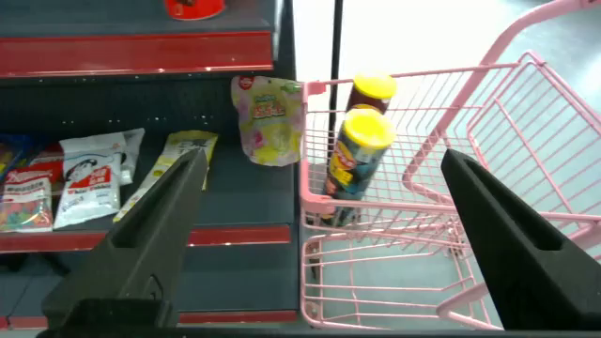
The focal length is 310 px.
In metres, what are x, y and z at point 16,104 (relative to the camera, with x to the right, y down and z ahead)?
(-0.692, -0.161, 0.747)

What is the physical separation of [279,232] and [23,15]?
0.51 metres

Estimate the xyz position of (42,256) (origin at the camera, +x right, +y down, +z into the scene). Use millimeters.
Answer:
(-856, 288, 1018)

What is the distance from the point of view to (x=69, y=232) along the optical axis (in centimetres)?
64.4

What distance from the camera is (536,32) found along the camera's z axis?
2397 millimetres

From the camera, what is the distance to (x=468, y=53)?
2.18 m

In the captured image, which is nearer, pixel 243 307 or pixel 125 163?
pixel 125 163

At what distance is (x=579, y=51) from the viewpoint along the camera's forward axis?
221.0 cm

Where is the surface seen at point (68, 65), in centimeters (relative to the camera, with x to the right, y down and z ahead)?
(-25.5, -11.6, 33.5)

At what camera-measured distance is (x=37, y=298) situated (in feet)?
3.08

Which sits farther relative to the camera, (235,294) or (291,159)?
(235,294)

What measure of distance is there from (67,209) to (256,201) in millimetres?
404

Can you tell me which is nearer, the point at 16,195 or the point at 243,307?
the point at 16,195

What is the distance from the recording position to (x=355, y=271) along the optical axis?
111.9cm

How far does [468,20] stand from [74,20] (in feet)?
9.54

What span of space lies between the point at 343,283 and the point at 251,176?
0.59 m

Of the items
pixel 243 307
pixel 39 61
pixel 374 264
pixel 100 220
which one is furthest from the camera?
pixel 374 264

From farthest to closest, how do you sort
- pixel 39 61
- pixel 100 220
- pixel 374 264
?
pixel 374 264 → pixel 100 220 → pixel 39 61

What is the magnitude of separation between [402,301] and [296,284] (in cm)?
39.4

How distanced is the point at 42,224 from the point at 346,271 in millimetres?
891

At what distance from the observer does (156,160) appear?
2.504 ft

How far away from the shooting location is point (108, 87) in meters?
0.72

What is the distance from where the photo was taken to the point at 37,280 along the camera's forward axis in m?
0.97
